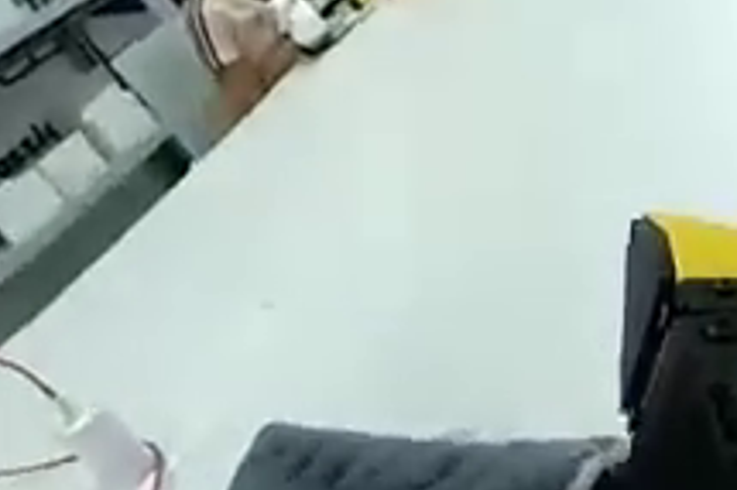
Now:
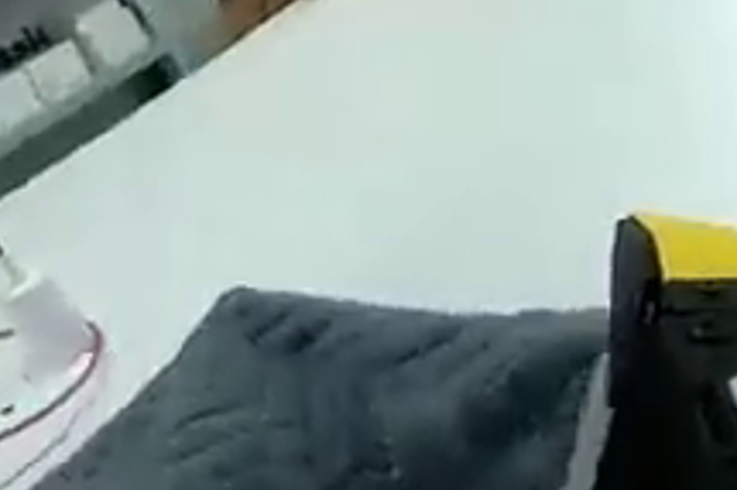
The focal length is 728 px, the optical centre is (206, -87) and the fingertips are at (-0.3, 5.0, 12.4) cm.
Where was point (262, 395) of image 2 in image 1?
out of view
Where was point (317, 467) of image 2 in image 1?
out of view
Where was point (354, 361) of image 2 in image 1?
out of view
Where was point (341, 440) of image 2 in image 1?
out of view
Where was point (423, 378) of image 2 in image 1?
out of view
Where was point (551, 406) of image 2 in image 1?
out of view
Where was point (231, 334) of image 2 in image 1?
[270, 472]
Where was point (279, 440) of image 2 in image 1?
out of view
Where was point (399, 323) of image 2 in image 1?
[410, 454]
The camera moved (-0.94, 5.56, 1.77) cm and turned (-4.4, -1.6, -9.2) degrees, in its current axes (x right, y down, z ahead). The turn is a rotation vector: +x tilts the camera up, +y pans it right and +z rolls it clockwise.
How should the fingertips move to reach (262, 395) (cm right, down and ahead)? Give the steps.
In image 1: out of view, so can't triangulate
Depth by eye ≈ 16.9 cm
Right of the camera ≈ 1.6 cm
Down from the camera ≈ 13.4 cm
Offset = (right, down, depth) - fingertips = (1.6, 13.4, 16.9) - (-0.3, 5.0, 12.4) = (1.9, 8.4, 4.5) cm
If I closed now, would that point be between the fingertips? no
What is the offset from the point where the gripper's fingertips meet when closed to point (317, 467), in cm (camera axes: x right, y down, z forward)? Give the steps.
In image 1: out of view, so can't triangulate
Depth by eye ≈ 13.3 cm
Right of the camera ≈ 2.6 cm
Down from the camera ≈ 13.1 cm
Offset = (right, down, depth) - fingertips = (2.6, 13.1, 13.3) - (-0.3, 5.0, 12.4) = (2.9, 8.1, 0.9) cm
If I closed now, would that point be between the fingertips? no
